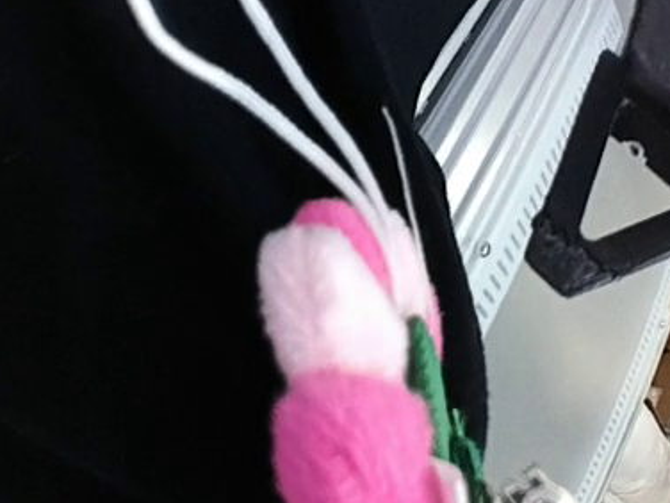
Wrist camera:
- Measure pixel [198, 54] to pixel [8, 250], straight line. Use inches. Roughly is fine. Answer in a sentence.
- In the real scene, pixel [198, 54] and pixel [8, 250] are separated by 4 inches, point to point.
- How far back from the lens is pixel [182, 191]? Use inches. Roughly is fine. Answer in a sentence.
- The camera's distance to pixel [182, 191] comes out to 8 inches.
- what is distance of pixel [8, 250] to the camera
Use inches. Roughly is fine. Answer in a sentence.
- The distance between the lens and pixel [8, 250] is 7 inches.
- Going by depth from the camera, is pixel [198, 54] the nearer one relative to pixel [113, 27]? Write 1 for yes and 0 for no.
- 0
- Estimate the camera's range to pixel [50, 266]. Use inches. Roughly is fine. Answer in a sentence.
- The depth at pixel [50, 266] is 7 inches.
- Is pixel [177, 195] more remote from the camera than pixel [610, 25]? Write 1 for yes and 0 for no.
- 0
- How far do you reckon pixel [177, 195] is from pixel [50, 266]? Use inches. Roughly is fine. Answer in a sentence.
- The distance from pixel [177, 195] to pixel [50, 266] is 2 inches.
